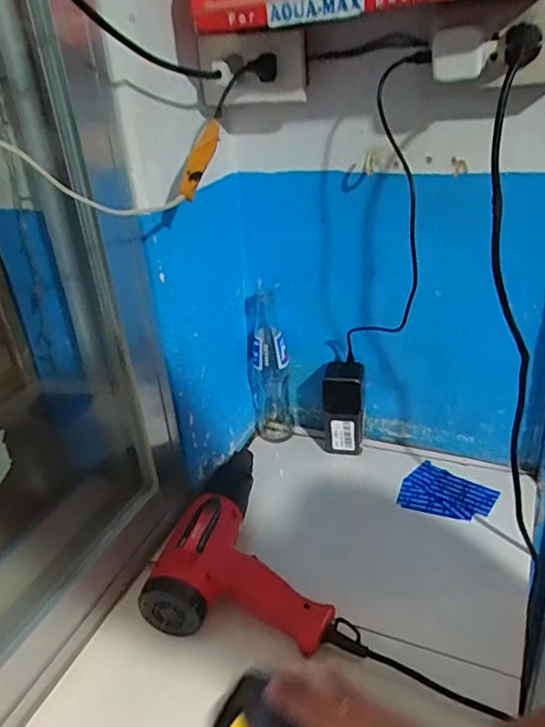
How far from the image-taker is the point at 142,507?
720 millimetres

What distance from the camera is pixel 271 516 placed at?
0.734 m

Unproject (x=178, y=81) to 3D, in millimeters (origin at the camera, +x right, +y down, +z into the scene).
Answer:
(-98, -291, 603)

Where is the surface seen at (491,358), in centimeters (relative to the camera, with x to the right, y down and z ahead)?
(27.8, -0.6, 74.1)

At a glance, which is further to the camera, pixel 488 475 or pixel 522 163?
pixel 488 475

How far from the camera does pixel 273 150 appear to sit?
0.713 m

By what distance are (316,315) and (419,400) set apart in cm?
18.5

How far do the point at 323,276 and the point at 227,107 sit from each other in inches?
9.37

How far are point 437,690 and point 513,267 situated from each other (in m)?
0.437

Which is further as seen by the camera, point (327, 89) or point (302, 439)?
point (302, 439)

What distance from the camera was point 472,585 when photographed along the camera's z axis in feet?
2.181

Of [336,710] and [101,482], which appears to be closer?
[336,710]

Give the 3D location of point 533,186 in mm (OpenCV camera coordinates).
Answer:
(266, -181, 596)

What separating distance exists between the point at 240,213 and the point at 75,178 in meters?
0.252

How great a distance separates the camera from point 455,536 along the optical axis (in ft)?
2.295

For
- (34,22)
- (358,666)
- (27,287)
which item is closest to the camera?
(34,22)

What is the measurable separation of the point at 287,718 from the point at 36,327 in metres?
0.540

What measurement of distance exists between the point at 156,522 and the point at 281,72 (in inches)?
21.34

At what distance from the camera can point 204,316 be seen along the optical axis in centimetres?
73.4

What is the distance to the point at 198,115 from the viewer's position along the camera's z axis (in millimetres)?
645

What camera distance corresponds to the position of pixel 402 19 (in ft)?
1.680

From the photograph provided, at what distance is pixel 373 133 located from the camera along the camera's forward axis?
0.651m

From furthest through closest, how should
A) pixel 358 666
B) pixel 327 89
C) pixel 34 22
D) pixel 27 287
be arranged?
pixel 27 287 → pixel 327 89 → pixel 358 666 → pixel 34 22
